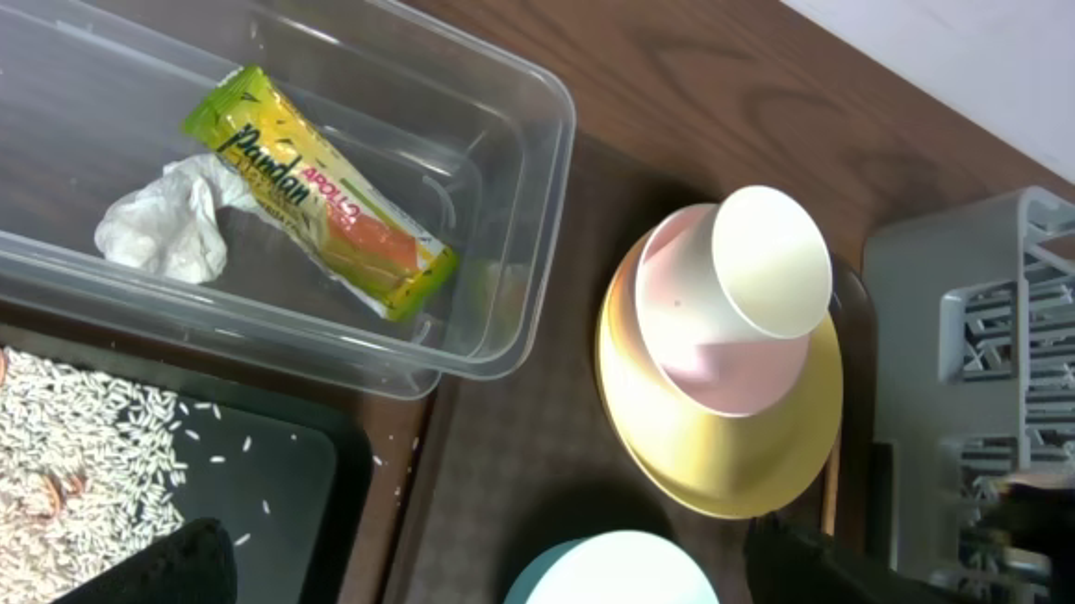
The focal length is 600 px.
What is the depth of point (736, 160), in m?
0.420
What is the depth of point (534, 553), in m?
0.319
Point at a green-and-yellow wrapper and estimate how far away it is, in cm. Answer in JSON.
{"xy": [340, 219], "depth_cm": 28.9}
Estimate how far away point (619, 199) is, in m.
0.378
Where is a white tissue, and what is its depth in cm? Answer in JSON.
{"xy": [158, 238], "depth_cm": 24.6}
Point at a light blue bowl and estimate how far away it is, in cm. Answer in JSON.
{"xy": [612, 603], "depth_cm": 32.0}
